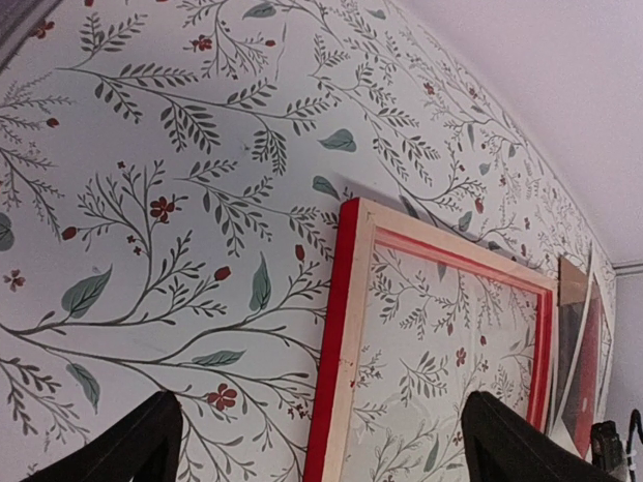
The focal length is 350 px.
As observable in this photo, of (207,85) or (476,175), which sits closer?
(207,85)

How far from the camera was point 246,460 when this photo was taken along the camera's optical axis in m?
0.174

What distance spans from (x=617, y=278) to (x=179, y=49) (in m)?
1.064

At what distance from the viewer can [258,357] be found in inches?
7.46

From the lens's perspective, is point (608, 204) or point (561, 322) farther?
point (608, 204)

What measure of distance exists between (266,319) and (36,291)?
126 millimetres

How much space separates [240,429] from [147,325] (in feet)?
0.256

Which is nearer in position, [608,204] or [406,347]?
[406,347]

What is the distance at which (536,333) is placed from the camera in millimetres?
376

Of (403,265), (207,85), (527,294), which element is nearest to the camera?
(207,85)

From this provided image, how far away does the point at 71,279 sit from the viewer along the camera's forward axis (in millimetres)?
142

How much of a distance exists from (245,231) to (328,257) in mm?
57

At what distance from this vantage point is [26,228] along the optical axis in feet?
0.432

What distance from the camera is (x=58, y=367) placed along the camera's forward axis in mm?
131

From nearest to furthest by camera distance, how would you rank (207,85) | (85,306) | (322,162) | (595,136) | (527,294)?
(85,306) < (207,85) < (322,162) < (527,294) < (595,136)

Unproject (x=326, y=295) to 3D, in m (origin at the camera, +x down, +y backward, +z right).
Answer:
(0.034, -0.219, 0.003)

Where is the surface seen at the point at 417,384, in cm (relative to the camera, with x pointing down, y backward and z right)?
(11.1, -25.2, 7.5)

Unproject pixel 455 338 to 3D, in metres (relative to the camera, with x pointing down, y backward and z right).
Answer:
(0.085, -0.282, 0.115)

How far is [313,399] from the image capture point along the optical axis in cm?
20.3

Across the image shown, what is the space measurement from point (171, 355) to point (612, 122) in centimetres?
58.2

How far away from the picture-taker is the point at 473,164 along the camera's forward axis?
0.337 metres

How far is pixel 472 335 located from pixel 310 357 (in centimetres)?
17.2

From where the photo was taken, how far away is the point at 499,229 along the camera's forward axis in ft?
1.140
